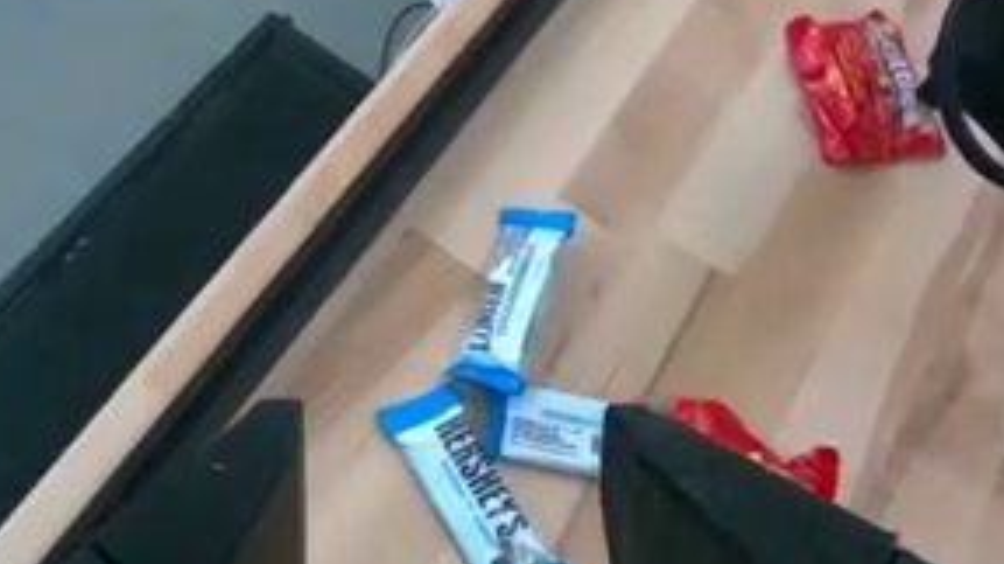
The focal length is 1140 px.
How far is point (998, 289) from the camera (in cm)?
51.6
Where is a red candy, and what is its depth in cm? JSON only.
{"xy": [848, 54], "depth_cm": 54.7}
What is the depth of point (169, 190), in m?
0.870
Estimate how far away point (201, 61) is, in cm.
150.2
